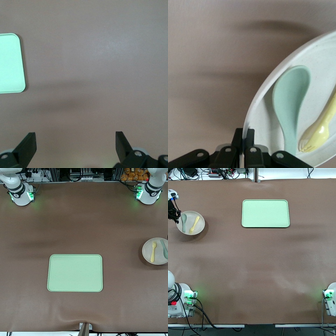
Depth estimate for the plate at (315, 52), please. (in cm)
13.4
Tell me whether the point at (288, 111) is closer to the camera than the point at (215, 11). (Y/N)
Y
what's the real distance the point at (263, 101) to the plate at (315, 52)
(in cm)
6.2
How much extra depth does the point at (202, 137) have over the point at (220, 65) (cm)?
6.4
Is distance camera to the point at (190, 8) smaller than 8 cm? (Y/N)
N
